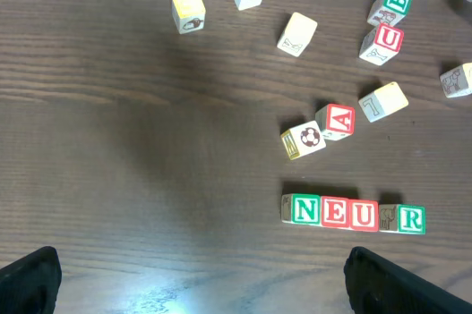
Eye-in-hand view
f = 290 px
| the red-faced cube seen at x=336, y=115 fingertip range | 27 cm |
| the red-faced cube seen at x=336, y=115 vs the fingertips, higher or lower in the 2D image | higher |
